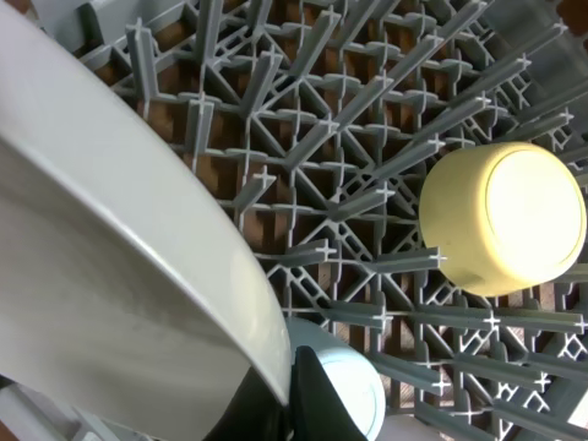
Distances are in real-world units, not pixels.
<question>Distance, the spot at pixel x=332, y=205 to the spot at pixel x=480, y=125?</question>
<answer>173 mm.</answer>
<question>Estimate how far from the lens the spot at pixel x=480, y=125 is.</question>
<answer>371 mm.</answer>
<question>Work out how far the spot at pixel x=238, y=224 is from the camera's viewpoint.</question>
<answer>296 mm.</answer>
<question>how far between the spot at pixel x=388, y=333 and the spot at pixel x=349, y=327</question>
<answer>33 mm.</answer>
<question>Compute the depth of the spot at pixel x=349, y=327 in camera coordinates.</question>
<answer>315 mm.</answer>
